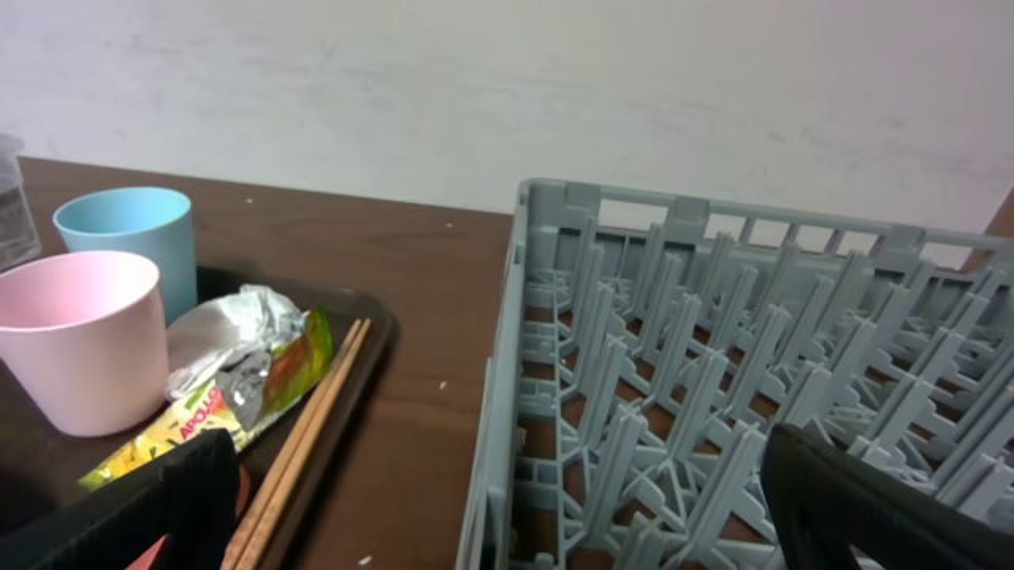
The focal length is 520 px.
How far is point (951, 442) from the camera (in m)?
0.322
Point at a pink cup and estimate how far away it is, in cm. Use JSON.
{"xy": [72, 338], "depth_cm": 23.4}
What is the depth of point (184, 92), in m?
0.565
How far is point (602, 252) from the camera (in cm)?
38.5
